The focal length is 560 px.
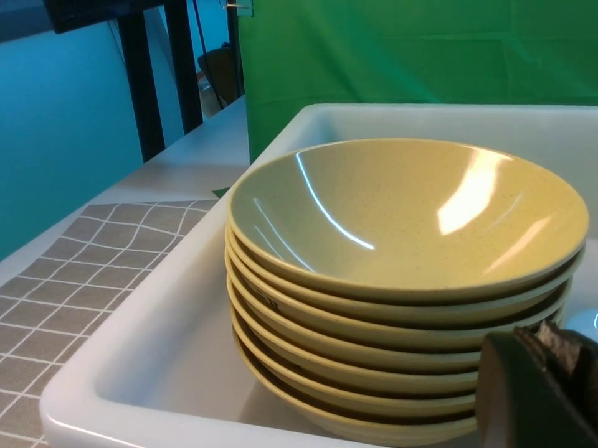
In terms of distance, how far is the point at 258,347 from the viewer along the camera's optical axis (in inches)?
13.57

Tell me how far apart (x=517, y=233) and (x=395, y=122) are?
0.317 meters

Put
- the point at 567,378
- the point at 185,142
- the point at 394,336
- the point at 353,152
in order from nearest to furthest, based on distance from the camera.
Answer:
the point at 567,378
the point at 394,336
the point at 353,152
the point at 185,142

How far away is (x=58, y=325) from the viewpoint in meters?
0.575

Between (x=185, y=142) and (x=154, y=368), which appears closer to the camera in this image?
(x=154, y=368)

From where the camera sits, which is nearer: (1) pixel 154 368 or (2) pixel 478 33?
(1) pixel 154 368

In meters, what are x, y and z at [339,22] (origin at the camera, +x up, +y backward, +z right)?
(0.245, -0.686, 0.049)

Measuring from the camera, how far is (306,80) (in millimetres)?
734

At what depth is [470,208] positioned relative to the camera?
426mm

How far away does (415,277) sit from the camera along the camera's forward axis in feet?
1.342

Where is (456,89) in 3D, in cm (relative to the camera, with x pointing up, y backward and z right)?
(16.1, -67.4, 18.9)

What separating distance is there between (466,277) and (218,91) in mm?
2450

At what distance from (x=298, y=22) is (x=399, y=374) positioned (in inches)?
20.93

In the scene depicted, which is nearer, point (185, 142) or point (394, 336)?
point (394, 336)

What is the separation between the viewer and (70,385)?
26.7 centimetres

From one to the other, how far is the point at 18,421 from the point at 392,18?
55.9cm

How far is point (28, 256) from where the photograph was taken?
0.706 meters

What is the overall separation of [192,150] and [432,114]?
51.8cm

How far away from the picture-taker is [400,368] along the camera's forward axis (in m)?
0.290

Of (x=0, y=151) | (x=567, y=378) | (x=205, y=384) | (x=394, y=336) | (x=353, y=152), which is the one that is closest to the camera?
(x=567, y=378)

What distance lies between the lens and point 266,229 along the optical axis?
0.406 m

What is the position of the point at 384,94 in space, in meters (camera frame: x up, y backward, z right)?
(0.163, -0.707, 0.107)

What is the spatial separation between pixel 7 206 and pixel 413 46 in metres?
1.592
